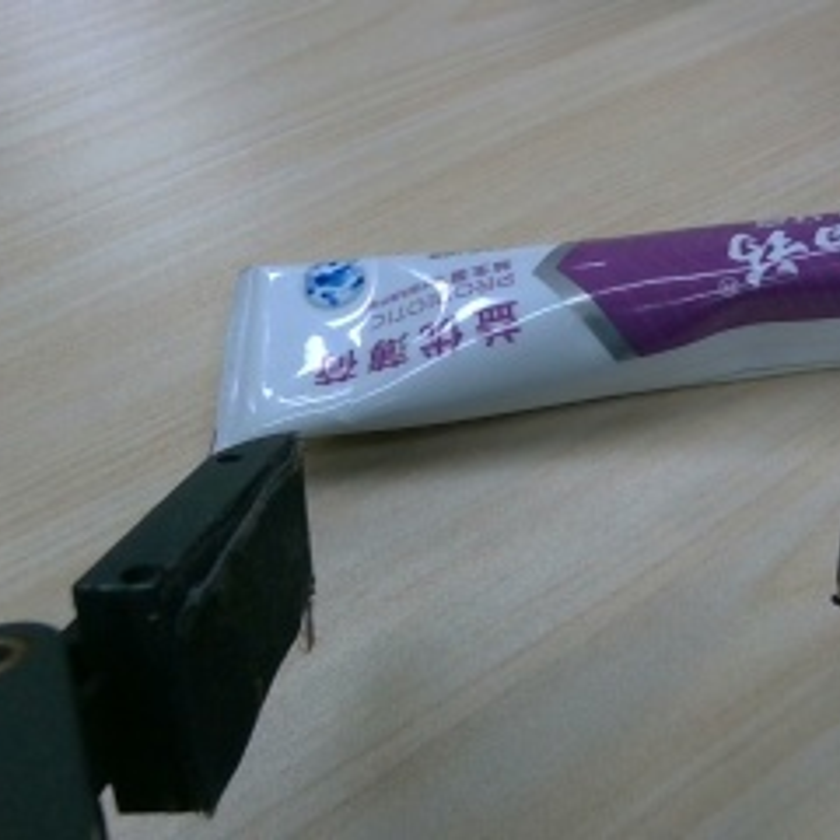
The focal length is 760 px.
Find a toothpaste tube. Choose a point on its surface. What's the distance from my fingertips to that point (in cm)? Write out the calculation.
Where the fingertips would meet: at (583, 470), depth ≈ 11.4 cm
Toothpaste tube: at (379, 341), depth ≈ 14.1 cm
Ahead = object depth - fingertip depth = 14.1 - 11.4 = 2.7 cm
Right of the fingertips ≈ -3.5 cm
Down from the fingertips ≈ -2.2 cm
Straight-line distance = sqrt(ahead^2 + right^2 + down^2) = sqrt(2.7^2 + (-3.5)^2 + (-2.2)^2) = 4.9 cm
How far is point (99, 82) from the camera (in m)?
0.205
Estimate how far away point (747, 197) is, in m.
0.182
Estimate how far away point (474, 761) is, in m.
0.118
